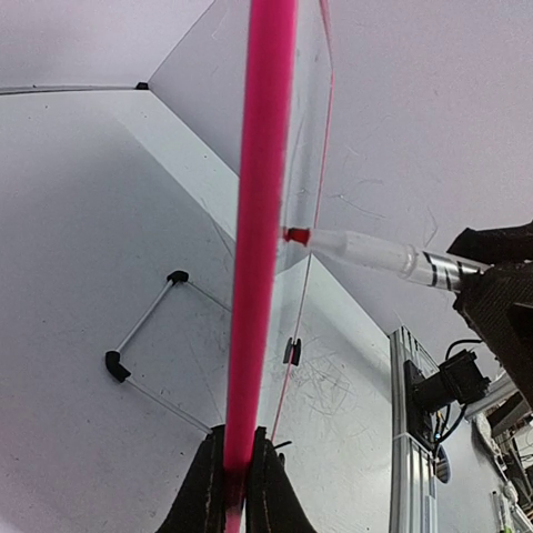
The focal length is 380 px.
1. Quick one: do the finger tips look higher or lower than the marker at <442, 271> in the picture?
The finger tips are lower in the picture.
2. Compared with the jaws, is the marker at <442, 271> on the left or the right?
I'd say right.
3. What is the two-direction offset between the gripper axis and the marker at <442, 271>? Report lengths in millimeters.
Shift 53 millimeters right and 46 millimeters up.
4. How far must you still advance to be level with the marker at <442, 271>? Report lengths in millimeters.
17 millimeters forward.
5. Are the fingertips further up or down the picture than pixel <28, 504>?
In the picture, the fingertips appear further up.
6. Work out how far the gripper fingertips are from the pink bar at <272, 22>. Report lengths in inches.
Close to 3.8 inches.
